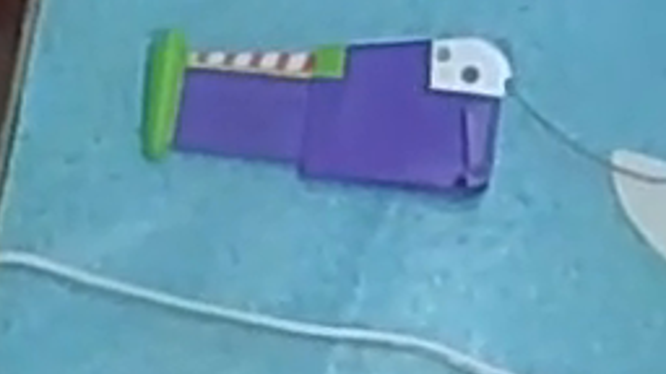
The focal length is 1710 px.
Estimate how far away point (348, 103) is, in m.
0.566
